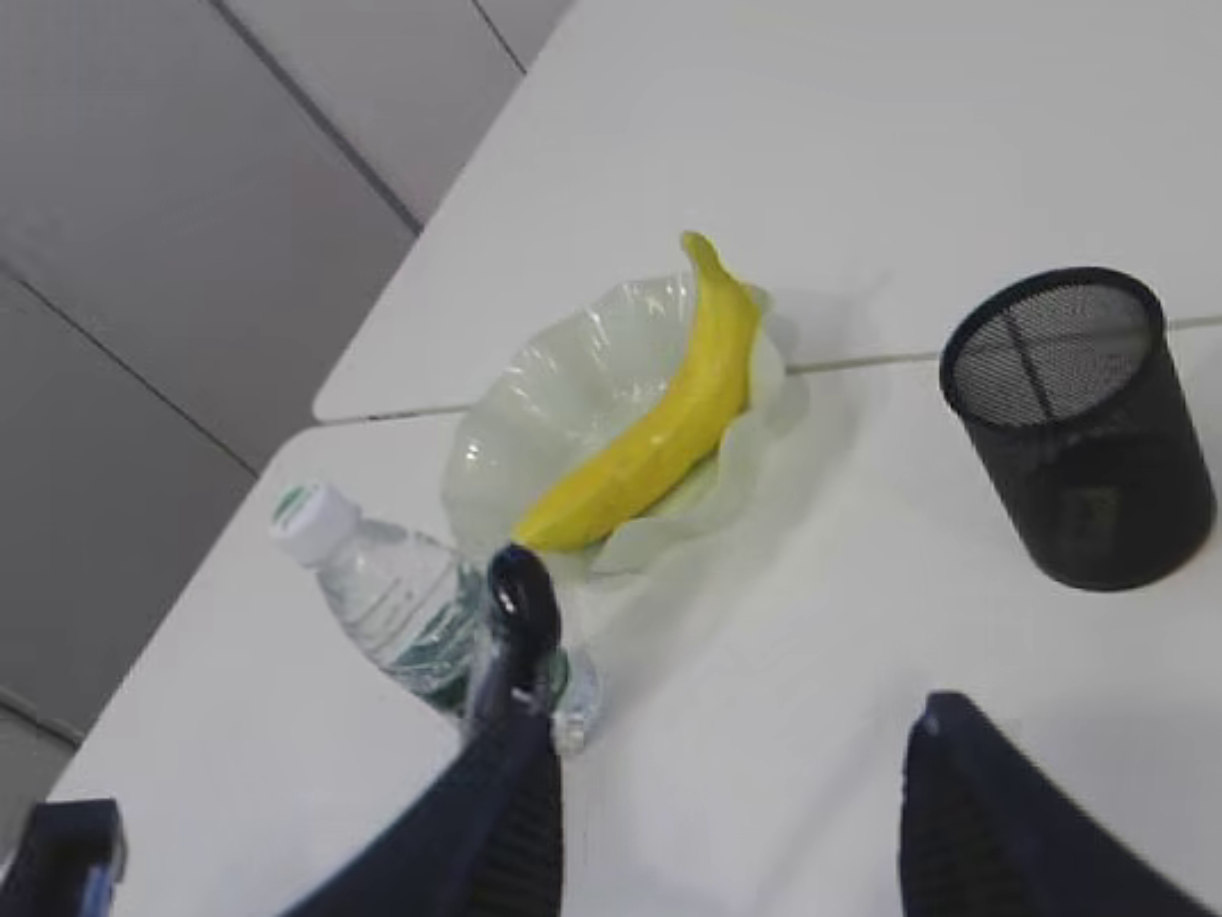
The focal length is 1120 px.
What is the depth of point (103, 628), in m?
1.333
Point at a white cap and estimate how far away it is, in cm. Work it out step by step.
Location: (315, 518)
Endpoints: (283, 548), (338, 493)
Apparent size = sqrt((338 - 283)^2 + (548 - 493)^2) = 78 px
Physical size ≈ 3.0 cm
Depth = focal length * physical size / apparent size = 1120 * 3.0 / 78 = 43.1 cm
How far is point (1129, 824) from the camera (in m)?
0.397
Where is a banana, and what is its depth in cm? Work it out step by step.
Location: (616, 484)
Endpoints: (583, 546), (736, 281)
Apparent size = sqrt((736 - 583)^2 + (546 - 281)^2) = 306 px
Physical size ≈ 16.7 cm
Depth = focal length * physical size / apparent size = 1120 * 16.7 / 306 = 61.1 cm
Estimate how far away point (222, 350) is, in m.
1.453
